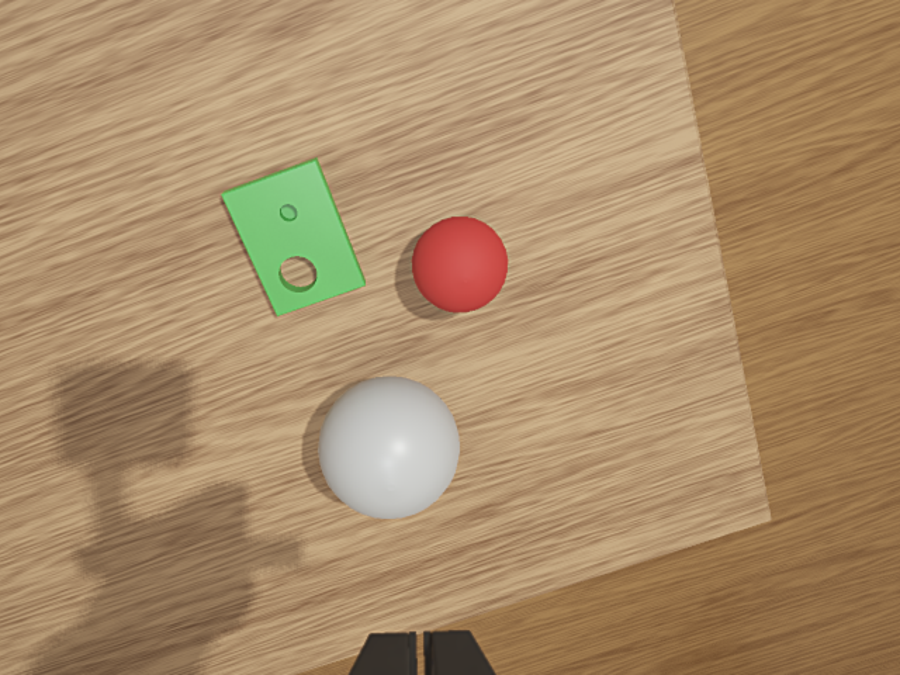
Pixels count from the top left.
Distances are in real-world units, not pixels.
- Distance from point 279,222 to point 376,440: 4.2 in
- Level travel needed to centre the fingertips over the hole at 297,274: 1.7 in
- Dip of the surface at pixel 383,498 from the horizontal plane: 13 degrees
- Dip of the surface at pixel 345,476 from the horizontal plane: 38 degrees
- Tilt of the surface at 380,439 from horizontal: 37 degrees
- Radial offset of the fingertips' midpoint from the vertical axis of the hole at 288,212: 1.7 in
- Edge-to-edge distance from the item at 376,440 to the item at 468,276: 1.5 in
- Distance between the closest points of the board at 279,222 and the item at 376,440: 1.6 in
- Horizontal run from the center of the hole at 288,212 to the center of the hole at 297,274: 1.1 in
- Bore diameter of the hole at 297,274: 0.7 in
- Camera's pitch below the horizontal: 66 degrees
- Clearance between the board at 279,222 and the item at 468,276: 1.0 in
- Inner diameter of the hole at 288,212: 0.3 in
